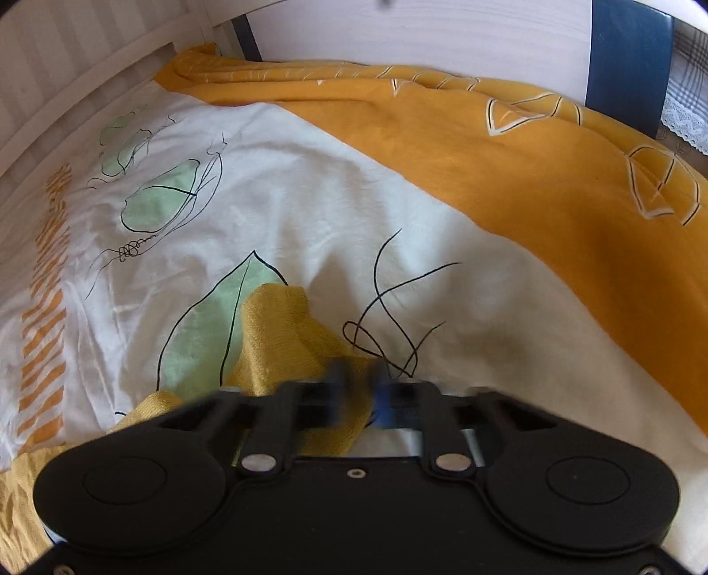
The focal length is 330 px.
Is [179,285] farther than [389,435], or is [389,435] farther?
[179,285]

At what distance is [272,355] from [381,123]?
16.9 cm

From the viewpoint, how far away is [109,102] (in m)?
0.636

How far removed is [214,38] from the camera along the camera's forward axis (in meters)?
0.627

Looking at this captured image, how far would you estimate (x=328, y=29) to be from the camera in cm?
36.3

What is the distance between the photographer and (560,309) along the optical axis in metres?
0.116

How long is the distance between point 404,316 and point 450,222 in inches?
1.99

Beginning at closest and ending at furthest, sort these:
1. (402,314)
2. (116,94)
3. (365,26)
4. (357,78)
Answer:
1. (402,314)
2. (357,78)
3. (365,26)
4. (116,94)

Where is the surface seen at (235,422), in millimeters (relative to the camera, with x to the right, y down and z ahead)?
(-31, 33, 74)

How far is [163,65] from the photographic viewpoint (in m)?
0.670

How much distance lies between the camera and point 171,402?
0.132 metres

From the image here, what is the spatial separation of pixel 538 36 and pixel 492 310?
0.939ft

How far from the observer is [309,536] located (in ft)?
0.129

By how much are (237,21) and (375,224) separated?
70.7 cm

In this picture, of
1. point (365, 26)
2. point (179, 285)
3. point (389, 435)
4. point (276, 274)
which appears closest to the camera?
point (389, 435)

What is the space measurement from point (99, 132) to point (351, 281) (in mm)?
896

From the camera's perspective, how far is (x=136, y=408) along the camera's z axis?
5.48 inches

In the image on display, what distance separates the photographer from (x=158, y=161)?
1.135 ft

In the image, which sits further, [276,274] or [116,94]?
[116,94]

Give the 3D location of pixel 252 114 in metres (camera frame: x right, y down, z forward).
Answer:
(-0.108, -0.180, 0.293)

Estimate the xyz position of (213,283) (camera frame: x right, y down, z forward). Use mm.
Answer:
(-93, -4, 198)

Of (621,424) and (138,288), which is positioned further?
(138,288)

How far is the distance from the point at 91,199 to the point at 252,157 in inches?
13.72
